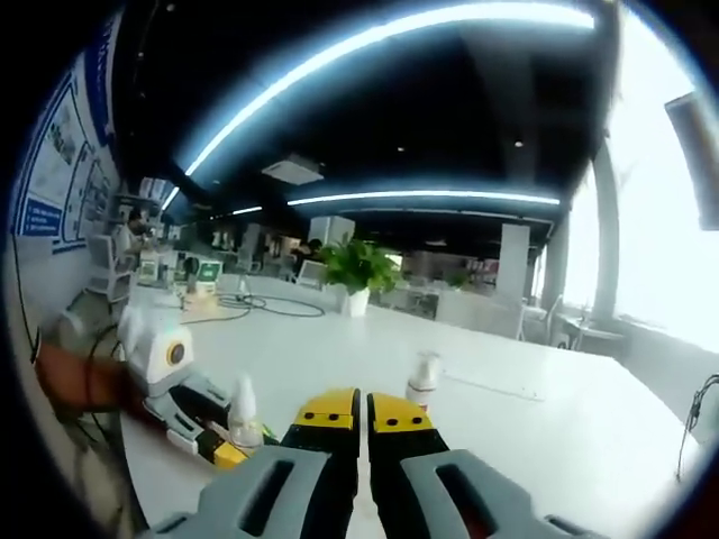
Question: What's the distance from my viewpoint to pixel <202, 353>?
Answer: Its depth is about 36.2 centimetres.

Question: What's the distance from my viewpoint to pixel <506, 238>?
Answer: Its depth is about 455.2 centimetres.

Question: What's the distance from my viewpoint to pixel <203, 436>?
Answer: Its depth is about 13.4 centimetres.

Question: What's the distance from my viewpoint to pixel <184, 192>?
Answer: Its depth is about 387.5 centimetres.

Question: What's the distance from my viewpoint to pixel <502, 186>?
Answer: Its depth is about 309.4 centimetres.

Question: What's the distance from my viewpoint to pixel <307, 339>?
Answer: Its depth is about 60.0 centimetres.

